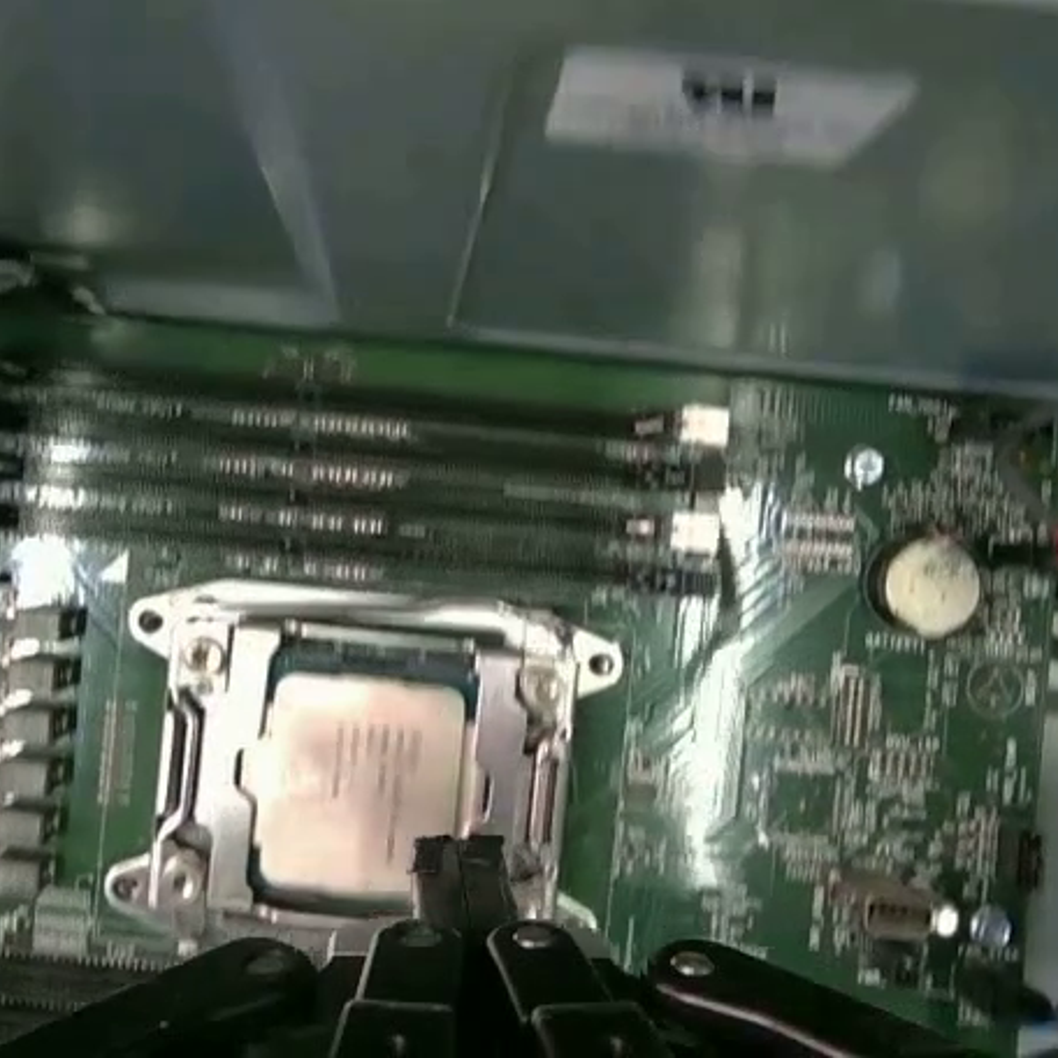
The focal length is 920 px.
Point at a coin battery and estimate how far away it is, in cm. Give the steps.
Pixel: (929, 578)
Edges: (890, 547), (966, 623)
Apparent size = sqrt((966 - 890)^2 + (623 - 547)^2) = 107 px
True size: about 2.2 cm
Depth = focal length * true size / apparent size = 920 * 2.2 / 107 = 18.9 cm
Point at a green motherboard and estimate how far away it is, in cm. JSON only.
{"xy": [801, 713], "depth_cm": 19.5}
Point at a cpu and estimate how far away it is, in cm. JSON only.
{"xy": [353, 771], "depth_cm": 18.6}
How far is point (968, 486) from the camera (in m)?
0.196
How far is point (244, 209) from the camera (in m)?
0.131
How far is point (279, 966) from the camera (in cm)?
10.1
